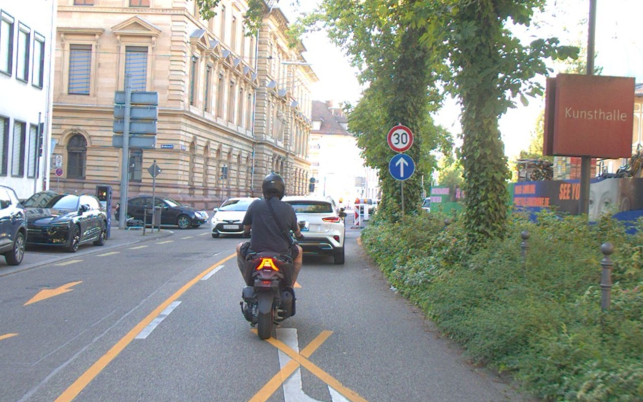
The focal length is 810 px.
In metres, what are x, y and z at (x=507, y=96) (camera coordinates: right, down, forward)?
(2.56, -1.37, 11.36)

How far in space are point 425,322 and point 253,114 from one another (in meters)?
58.0

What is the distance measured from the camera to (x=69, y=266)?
56.7ft

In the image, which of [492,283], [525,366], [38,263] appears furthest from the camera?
[38,263]

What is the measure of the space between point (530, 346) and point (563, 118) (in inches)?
338

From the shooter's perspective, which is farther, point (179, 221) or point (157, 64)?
point (157, 64)

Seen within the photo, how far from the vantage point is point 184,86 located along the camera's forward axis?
45925mm

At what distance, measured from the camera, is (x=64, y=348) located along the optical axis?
26.2 feet

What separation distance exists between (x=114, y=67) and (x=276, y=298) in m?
40.0

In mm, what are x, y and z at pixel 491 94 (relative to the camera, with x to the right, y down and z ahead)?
(2322, -1391, 11281)

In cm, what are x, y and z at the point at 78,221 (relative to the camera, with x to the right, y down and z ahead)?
(-635, 51, 2094)

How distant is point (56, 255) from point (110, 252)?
2.65 metres

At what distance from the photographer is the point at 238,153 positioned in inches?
2404

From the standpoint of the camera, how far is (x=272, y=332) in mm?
8288

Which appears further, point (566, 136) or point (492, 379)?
point (566, 136)

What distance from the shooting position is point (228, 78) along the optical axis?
57.3 m

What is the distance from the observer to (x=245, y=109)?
6379 centimetres

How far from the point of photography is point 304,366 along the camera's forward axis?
24.2 ft

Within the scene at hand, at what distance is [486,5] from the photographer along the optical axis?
11041 mm

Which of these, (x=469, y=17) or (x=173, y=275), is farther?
(x=173, y=275)

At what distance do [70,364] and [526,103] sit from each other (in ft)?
24.9

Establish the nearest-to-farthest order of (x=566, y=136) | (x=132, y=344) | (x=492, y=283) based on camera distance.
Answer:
(x=132, y=344)
(x=492, y=283)
(x=566, y=136)

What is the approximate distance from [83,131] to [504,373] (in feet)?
136
